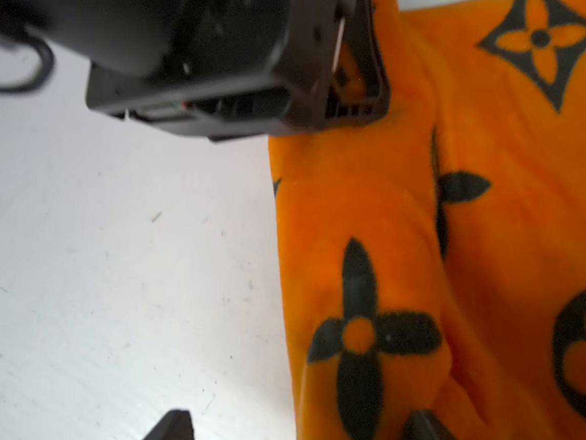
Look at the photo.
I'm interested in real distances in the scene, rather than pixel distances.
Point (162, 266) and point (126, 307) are twenty-nine millimetres apart.
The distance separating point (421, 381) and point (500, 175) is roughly one hundred seven millimetres.
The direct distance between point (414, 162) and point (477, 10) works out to one hundred ten millimetres.
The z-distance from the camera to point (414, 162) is one hundred thirty-nine millimetres.
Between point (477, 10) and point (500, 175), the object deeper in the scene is point (477, 10).
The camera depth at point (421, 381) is ninety-eight millimetres.
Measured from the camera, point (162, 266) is one hundred ninety-three millimetres away.
